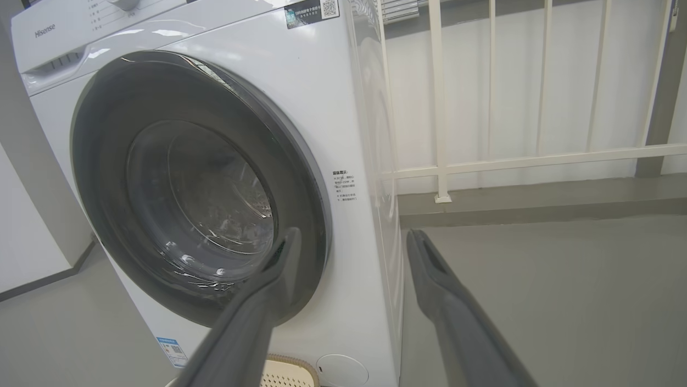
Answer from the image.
Is the spot at pixel [644, 137] nearer to the camera than the spot at pixel [82, 196], or the other way round? Format: JSON Answer: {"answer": "spot at pixel [82, 196]"}
Guess how far the spot at pixel [101, 40] is from the lens. Report lengths in mm. A rough figure will do. Format: JSON Answer: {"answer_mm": 427}
I need to know: is the spot at pixel [641, 329] nearer the camera than the spot at pixel [481, 64] is? Format: JSON Answer: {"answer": true}
For this image, determine the depth of the spot at pixel [420, 64]. Report lengths in mm. A rough figure will do. Format: JSON Answer: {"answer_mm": 1230}
